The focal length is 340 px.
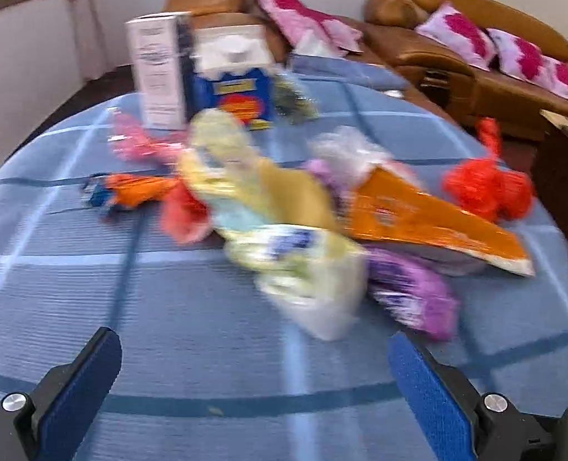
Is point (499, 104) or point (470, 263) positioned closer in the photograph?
point (470, 263)

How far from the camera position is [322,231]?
157 mm

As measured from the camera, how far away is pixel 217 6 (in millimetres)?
1061

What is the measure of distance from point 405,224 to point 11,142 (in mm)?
1908

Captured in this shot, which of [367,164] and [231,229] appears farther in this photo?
[367,164]

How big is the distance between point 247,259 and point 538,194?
165.5cm

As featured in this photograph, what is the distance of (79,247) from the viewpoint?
224 mm

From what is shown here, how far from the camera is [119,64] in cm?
220.8

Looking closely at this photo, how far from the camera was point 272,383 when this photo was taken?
0.163 meters

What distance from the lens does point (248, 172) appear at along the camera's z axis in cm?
19.4

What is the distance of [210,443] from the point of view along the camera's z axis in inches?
5.32

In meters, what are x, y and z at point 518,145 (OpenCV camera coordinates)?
(1.530, -0.551, 1.801)

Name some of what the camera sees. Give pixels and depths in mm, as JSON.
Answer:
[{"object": "yellow-white bag", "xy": [287, 239], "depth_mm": 159}, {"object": "white box", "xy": [157, 67], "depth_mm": 311}, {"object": "blue carton", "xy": [232, 89], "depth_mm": 325}, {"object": "round blue checked table", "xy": [198, 428], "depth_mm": 141}, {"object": "purple wrapper", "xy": [410, 289], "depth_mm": 177}, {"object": "orange wrapper", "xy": [426, 219], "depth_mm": 210}]

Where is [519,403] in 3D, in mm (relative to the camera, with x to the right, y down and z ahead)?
(135, 94, 140)

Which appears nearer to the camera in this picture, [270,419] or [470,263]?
[270,419]

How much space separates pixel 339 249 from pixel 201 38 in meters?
0.277

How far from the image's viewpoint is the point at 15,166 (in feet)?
0.960

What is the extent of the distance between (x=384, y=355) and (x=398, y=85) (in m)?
1.066
